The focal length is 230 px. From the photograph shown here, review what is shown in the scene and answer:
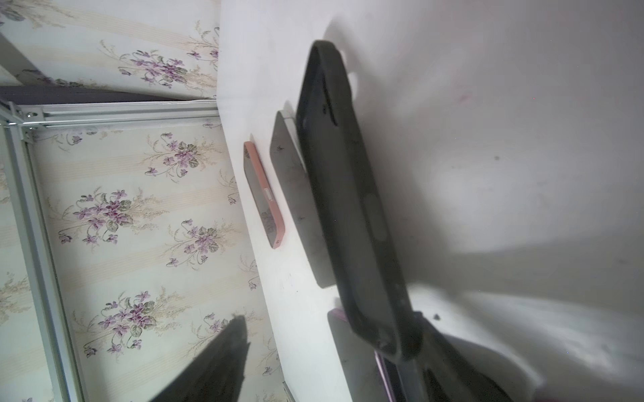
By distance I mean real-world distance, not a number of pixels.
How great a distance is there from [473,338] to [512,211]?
0.055 m

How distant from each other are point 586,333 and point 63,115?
0.779m

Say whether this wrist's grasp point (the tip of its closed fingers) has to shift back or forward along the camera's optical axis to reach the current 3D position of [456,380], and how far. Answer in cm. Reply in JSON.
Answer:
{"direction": "back", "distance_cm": 3.1}

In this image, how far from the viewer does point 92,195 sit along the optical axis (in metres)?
0.509

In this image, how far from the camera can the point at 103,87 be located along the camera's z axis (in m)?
0.527

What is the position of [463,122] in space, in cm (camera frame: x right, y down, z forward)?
(5.0, -2.6, 8.1)

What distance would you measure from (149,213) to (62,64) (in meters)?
0.315

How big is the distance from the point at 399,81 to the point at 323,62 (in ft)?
0.129

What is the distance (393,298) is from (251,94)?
0.302 metres

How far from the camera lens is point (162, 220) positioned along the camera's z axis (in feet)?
1.845

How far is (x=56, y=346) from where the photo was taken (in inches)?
16.98

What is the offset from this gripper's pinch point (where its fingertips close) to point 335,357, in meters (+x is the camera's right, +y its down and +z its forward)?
(0.011, 0.104, 0.142)

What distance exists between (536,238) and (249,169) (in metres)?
0.347

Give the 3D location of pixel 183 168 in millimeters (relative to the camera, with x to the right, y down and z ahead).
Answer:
(-374, -78, 598)

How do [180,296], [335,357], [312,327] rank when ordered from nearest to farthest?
[335,357]
[312,327]
[180,296]

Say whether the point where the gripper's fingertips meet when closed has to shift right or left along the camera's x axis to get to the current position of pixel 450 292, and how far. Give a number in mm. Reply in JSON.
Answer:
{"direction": "right", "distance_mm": 55}

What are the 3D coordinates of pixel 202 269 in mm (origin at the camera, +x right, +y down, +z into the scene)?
(-318, 169, 588)

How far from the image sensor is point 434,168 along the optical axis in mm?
94

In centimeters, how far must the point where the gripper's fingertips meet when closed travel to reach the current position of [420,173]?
7.5

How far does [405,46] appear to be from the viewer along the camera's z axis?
9.4cm

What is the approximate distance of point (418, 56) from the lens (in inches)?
3.54

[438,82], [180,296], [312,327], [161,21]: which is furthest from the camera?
[180,296]

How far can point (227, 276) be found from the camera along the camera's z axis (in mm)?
610

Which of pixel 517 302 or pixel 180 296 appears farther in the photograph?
pixel 180 296

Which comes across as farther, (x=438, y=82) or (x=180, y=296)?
(x=180, y=296)

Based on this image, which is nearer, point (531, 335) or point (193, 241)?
point (531, 335)

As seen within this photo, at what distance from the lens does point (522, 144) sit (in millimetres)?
67
